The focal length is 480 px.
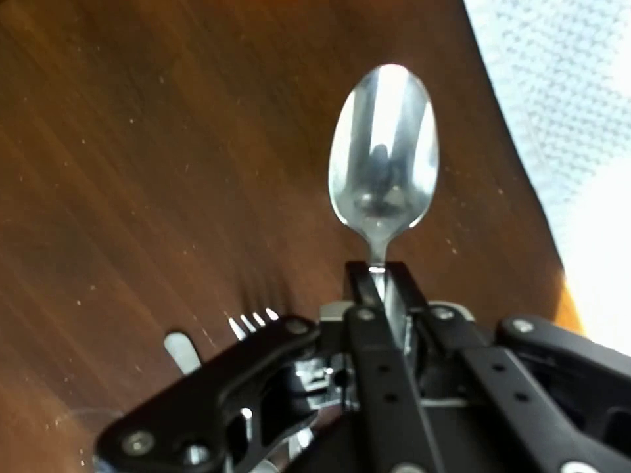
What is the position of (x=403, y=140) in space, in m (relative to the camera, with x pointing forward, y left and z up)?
(0.152, -0.027, 0.030)

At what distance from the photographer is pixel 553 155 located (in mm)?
206

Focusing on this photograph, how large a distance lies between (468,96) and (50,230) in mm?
198

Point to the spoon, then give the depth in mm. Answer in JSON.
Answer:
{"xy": [383, 150], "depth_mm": 152}

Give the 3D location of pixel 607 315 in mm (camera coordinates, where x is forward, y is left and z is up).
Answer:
(237, -138, -37)

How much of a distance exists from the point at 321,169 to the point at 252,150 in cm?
3.1

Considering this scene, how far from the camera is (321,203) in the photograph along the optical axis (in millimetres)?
220

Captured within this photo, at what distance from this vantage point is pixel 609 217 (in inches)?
8.50

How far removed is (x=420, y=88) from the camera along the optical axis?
0.151m

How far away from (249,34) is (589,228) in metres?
0.168

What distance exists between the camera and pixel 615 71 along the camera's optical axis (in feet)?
0.634

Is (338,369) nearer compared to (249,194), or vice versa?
(338,369)

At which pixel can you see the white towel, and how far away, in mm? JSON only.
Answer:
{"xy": [562, 98], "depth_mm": 198}

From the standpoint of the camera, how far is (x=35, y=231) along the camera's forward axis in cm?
22.4

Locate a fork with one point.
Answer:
[237,328]

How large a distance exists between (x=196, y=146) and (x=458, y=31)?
11.6cm

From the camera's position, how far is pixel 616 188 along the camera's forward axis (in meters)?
0.210

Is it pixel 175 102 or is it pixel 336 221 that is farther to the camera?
pixel 336 221

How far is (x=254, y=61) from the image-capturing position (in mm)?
196

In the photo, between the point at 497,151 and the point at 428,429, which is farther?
the point at 497,151
